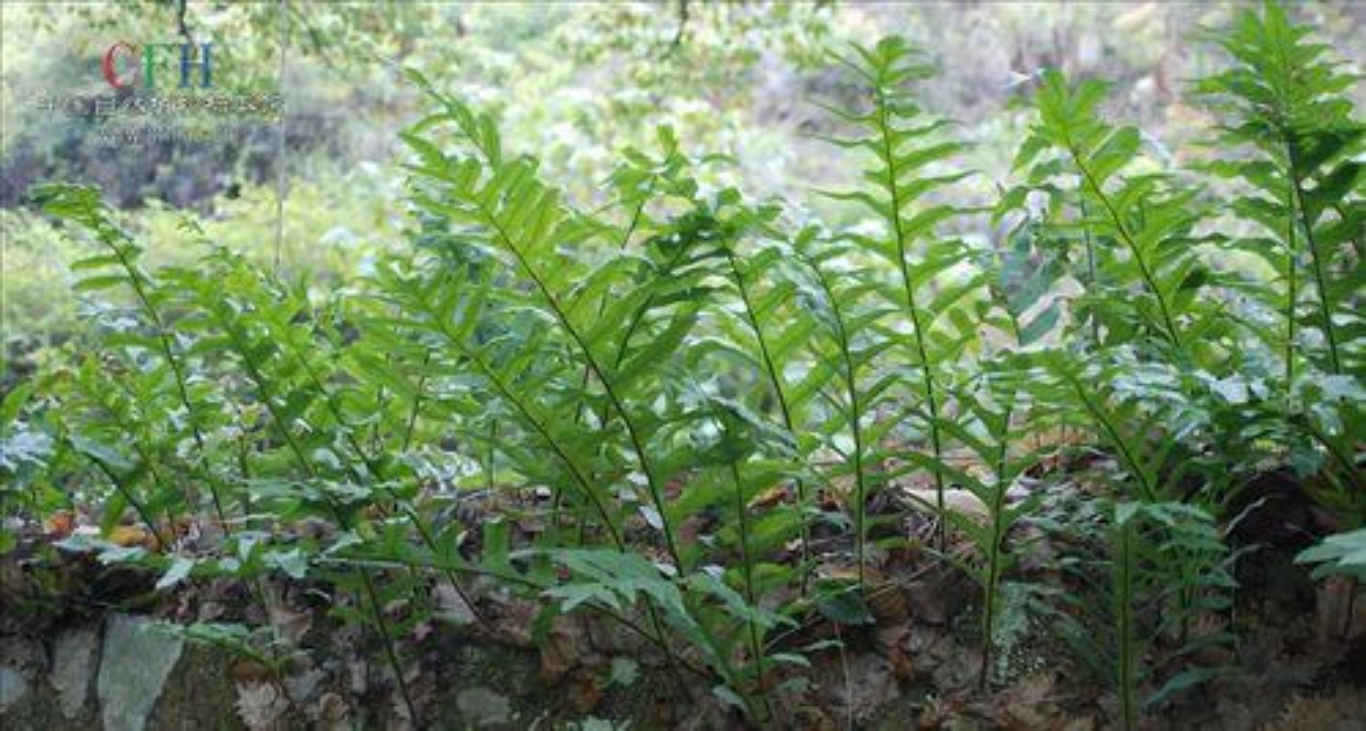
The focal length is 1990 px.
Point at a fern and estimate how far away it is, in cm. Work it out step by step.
Pixel: (910, 225)
Edges: (882, 45), (943, 543)
Apparent size = sqrt((943 - 882)^2 + (543 - 45)^2) = 502 px
True size ≈ 46.5 cm
Distance from the camera = focal length * true size / apparent size = 1990 * 46.5 / 502 = 184.3 cm
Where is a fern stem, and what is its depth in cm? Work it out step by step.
Pixel: (910, 308)
Edges: (877, 88), (943, 548)
Apparent size = sqrt((943 - 877)^2 + (548 - 88)^2) = 465 px
True size ≈ 43.4 cm
Distance from the camera = focal length * true size / apparent size = 1990 * 43.4 / 465 = 185.7 cm
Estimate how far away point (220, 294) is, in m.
1.904
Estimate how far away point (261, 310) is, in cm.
193.8
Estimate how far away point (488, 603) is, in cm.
209.2
